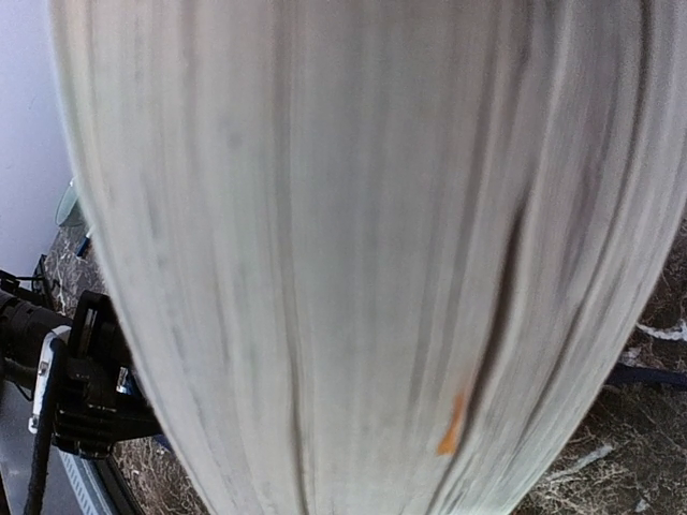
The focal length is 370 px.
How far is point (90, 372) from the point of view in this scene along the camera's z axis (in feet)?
0.398

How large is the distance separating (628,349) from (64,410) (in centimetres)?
28.2

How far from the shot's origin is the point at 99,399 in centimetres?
11.5

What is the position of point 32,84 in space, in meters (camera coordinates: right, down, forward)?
(-0.670, -0.387, 0.563)

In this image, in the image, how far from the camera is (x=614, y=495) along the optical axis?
0.443 ft

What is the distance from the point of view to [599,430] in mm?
156

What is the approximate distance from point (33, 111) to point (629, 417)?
1044 mm

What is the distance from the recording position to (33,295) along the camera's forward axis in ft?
1.866

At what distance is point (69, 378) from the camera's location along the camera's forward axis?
11.3 cm

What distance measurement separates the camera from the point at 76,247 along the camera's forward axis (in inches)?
23.09

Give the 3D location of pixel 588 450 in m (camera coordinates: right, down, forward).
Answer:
(0.145, 0.109, 0.155)

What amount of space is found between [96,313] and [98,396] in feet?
0.281

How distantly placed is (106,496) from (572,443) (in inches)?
18.37

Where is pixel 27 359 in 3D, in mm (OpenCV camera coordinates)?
(-182, 61, 160)

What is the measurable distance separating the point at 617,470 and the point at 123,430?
25.1 cm

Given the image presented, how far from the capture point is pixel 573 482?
15.1cm

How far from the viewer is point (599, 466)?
0.147 m
